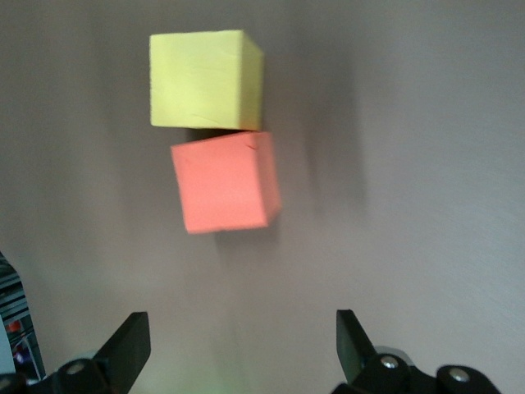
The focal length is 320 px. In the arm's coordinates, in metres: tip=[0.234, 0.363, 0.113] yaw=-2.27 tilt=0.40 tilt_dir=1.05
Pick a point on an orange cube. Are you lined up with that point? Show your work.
Orange cube: at (226, 176)
Spot straight below the gripper: (302, 245)
Offset right in the image ≈ -0.036 m
Offset up in the image ≈ 0.064 m
Image right, in the arm's axes = (cos(yaw), sin(yaw)) = (cos(-2.27), sin(-2.27)) = (-0.644, -0.765)
Image up, in the arm's axes = (-sin(yaw), cos(yaw)) = (0.765, -0.644)
Move = offset right · image right + offset up · image up = -0.036 · (-0.644, -0.765) + 0.064 · (0.765, -0.644) = (0.072, -0.014) m
Target = tip + move = (0.234, 0.363) + (0.072, -0.014) = (0.306, 0.349) m
Distance to move = √(0.072² + (-0.014)²) = 0.073 m
Lined up (within 0.02 m)? 0.073 ≥ 0.02, so no
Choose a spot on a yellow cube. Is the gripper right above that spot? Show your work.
Yellow cube: at (205, 73)
Spot straight below the gripper: (302, 245)
Offset right in the image ≈ -0.049 m
Offset up in the image ≈ 0.131 m
Image right, in the arm's axes = (cos(yaw), sin(yaw)) = (cos(-2.27), sin(-2.27)) = (-0.644, -0.765)
Image up, in the arm's axes = (-sin(yaw), cos(yaw)) = (0.765, -0.644)
Move = offset right · image right + offset up · image up = -0.049 · (-0.644, -0.765) + 0.131 · (0.765, -0.644) = (0.132, -0.047) m
Target = tip + move = (0.234, 0.363) + (0.132, -0.047) = (0.366, 0.316) m
Distance to move = √(0.132² + (-0.047)²) = 0.140 m
Lined up (within 0.02 m)? 0.140 ≥ 0.02, so no
